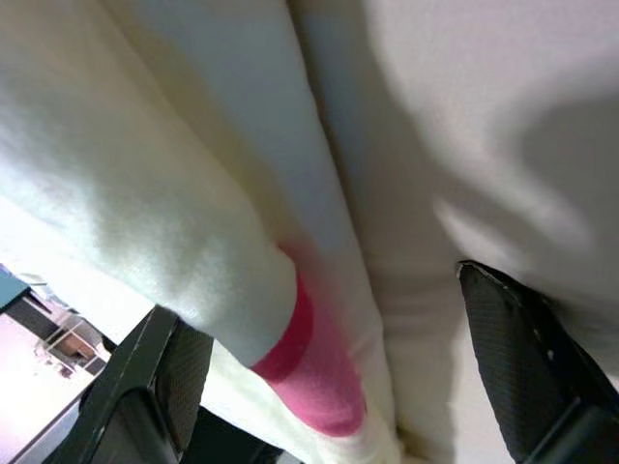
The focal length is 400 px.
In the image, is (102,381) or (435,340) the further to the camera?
(435,340)

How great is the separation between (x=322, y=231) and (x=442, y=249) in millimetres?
31

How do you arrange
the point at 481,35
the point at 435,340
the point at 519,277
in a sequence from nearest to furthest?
the point at 481,35 → the point at 519,277 → the point at 435,340

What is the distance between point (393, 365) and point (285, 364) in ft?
0.258

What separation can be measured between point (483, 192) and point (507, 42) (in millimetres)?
27

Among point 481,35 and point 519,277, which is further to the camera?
point 519,277

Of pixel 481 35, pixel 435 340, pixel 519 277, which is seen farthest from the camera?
pixel 435 340

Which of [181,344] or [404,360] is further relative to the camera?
[404,360]

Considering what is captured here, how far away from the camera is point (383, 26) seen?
7.0 cm

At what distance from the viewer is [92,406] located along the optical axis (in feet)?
0.207

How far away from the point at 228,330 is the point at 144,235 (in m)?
0.021

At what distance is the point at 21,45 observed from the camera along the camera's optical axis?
78mm

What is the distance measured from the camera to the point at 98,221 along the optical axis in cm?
6.2

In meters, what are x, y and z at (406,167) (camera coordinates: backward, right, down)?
(-0.080, 0.019, -0.013)

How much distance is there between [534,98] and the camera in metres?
0.070

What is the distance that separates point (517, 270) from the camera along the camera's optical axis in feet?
0.284

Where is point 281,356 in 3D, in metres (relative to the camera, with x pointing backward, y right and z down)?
(-0.073, -0.006, 0.023)

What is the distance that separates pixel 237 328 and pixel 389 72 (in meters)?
0.056

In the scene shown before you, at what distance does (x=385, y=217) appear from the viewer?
9.3 centimetres

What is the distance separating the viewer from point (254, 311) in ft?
0.235

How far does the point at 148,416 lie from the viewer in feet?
0.222

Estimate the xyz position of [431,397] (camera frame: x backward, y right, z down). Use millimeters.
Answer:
(-150, 44, 62)
